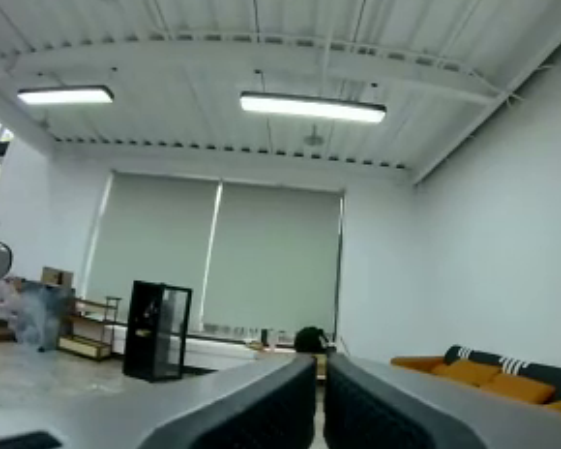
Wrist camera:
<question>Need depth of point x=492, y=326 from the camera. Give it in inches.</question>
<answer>Looks like 78 in.</answer>
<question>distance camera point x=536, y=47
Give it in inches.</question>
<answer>Approximately 53 in.</answer>
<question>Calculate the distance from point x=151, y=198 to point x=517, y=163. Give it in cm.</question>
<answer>Approximately 433 cm.</answer>
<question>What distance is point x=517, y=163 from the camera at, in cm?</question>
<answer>Around 184 cm.</answer>
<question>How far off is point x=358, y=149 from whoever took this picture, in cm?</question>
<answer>The depth is 349 cm.</answer>
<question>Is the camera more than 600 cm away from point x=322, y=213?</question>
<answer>no</answer>
